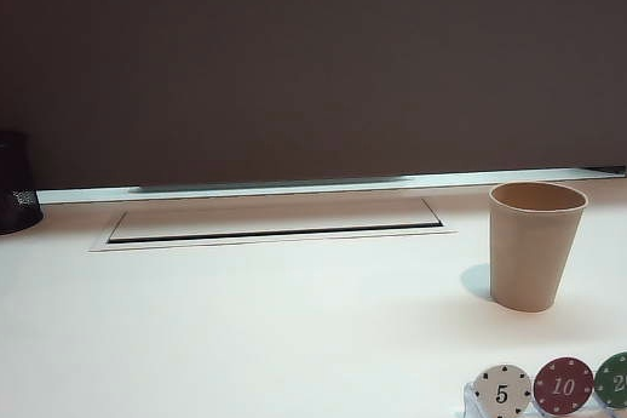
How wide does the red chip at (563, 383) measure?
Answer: 3.8 cm.
